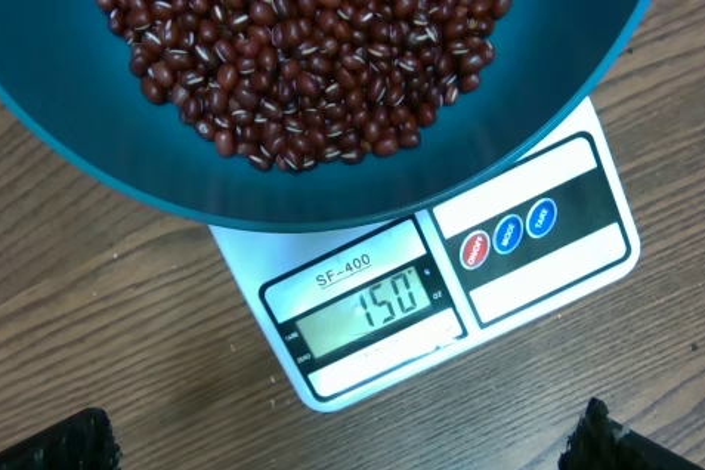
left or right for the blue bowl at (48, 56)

left

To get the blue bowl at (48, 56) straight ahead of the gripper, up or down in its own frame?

up

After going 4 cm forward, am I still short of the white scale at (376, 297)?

yes

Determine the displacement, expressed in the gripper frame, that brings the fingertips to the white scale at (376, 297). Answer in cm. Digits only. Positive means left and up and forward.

(-1.1, -2.4, 9.8)

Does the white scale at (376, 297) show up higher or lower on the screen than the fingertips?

higher

